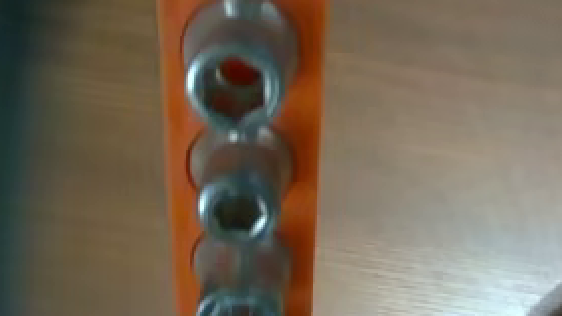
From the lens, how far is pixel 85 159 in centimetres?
23.1

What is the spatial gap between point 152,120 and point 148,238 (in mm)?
44

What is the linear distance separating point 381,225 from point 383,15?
0.073 meters

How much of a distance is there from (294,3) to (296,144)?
16 millimetres

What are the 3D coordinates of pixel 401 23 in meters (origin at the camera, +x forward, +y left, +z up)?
(0.217, -0.039, 0.044)

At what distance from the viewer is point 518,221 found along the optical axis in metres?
0.234

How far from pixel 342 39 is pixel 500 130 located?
0.202ft

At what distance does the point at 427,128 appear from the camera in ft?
0.741

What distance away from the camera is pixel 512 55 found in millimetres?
219

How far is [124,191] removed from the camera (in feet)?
0.767

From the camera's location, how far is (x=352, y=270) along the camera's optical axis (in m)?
0.239

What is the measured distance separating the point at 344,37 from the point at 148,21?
66mm

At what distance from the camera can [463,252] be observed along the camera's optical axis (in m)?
0.237

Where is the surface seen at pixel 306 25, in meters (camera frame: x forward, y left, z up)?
(0.070, -0.003, 0.014)

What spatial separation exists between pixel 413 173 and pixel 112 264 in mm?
114

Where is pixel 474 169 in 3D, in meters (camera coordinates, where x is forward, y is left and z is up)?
(0.229, -0.066, -0.004)

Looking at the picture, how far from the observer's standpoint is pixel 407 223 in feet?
0.769

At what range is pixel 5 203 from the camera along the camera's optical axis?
235mm
